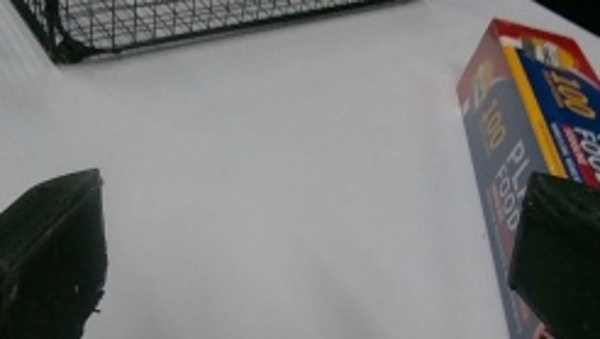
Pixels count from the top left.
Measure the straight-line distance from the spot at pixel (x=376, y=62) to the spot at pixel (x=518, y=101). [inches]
Around 4.6 in
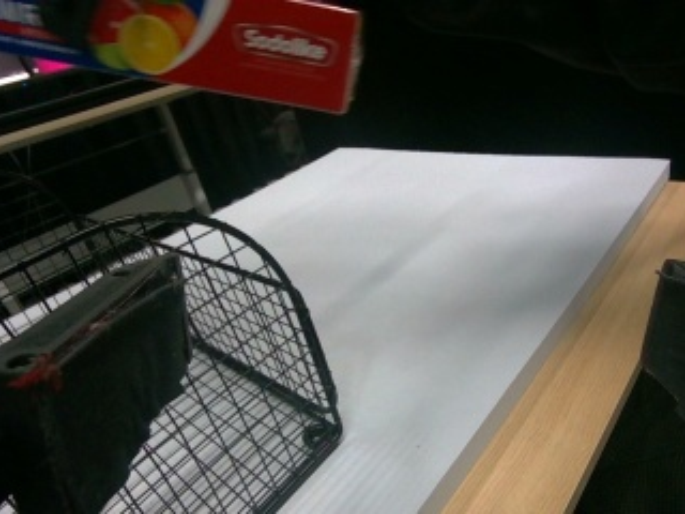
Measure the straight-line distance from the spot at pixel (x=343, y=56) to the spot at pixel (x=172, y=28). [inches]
Around 3.5 in
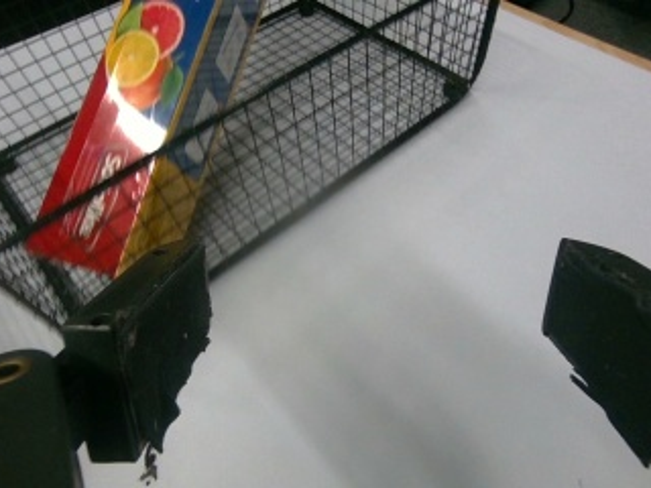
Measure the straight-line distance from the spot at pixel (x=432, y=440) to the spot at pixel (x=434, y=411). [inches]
Around 0.5 in
